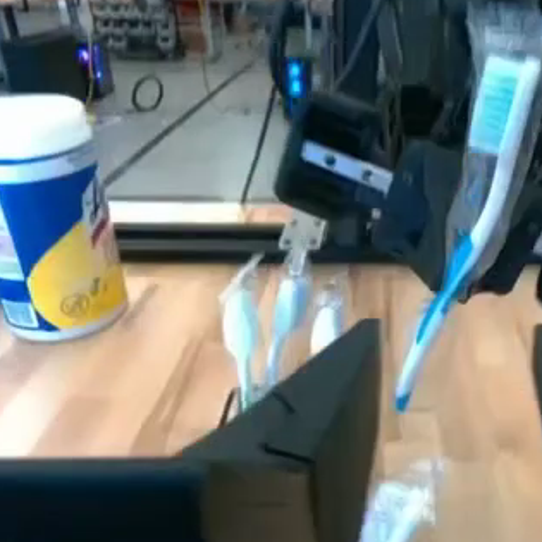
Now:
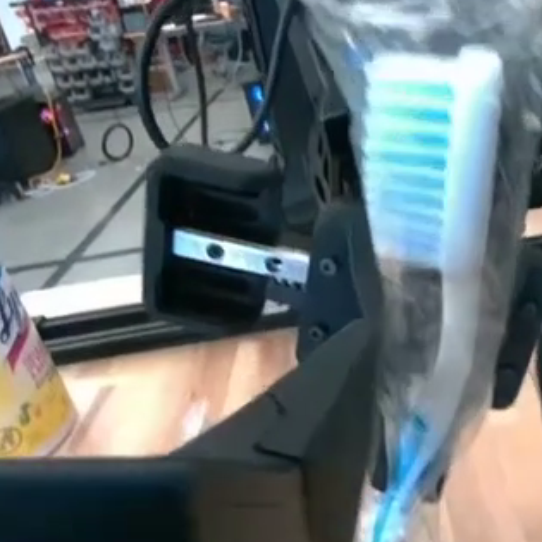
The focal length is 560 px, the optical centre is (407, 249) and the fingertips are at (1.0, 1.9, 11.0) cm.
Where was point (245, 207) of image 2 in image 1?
[353, 135]
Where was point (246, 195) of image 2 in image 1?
[355, 127]
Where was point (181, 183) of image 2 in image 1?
[316, 111]
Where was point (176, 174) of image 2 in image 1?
[317, 103]
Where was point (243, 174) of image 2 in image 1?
[358, 111]
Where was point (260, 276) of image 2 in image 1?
[355, 182]
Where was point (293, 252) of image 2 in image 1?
[380, 169]
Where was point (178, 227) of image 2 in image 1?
[308, 140]
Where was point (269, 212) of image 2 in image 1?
[366, 141]
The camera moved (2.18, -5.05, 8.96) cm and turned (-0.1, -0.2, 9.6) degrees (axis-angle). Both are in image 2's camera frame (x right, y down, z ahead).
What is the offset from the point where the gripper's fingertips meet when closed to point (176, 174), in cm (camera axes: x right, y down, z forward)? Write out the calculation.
In image 1: (317, 103)
Lens distortion: small
Without the rotation = (317, 103) rotated by (0.1, 0.2, -9.6) degrees = (296, 119)
Parallax in x = 296 - 176 = 120 px
Pixels from centre = 296 - 407 = -111 px
Depth = (focal length × move right - pixels from centre × move ahead) / parallax = (560 × 2.18 - (-111) × 8.96) / 120 = (1220.8 - (-994.56)) / 120 = 2215.36 / 120 = 18.5 cm
Right of the camera = (x - centre x) × depth / focal length = (176 - 407) × 18.5 / 560 = -7.6 cm
Down from the camera = (y - centre y) × depth / focal length = (174 - 249) × 18.5 / 560 = -2.5 cm
From the fingertips = (right, down, depth) - fingertips = (-7.6, -2.5, 18.5) - (1.0, 1.9, 11.0) = (-8.6, -4.4, 7.5) cm
Would closing now pinch that exact spot? no
